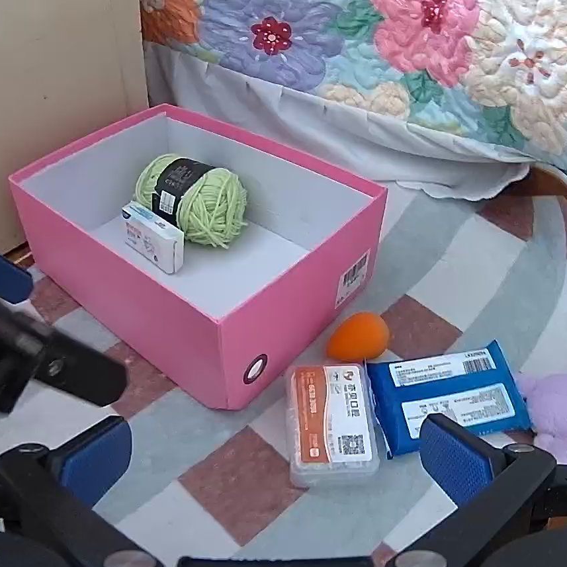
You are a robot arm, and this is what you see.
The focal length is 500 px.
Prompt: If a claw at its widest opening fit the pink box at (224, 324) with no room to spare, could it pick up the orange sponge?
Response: yes

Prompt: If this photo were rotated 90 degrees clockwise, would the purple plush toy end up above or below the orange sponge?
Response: below

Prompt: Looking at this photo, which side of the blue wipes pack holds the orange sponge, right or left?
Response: left

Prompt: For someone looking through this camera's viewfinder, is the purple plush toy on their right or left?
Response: right

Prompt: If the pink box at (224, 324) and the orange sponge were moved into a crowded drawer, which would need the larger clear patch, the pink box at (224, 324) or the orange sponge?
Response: the pink box

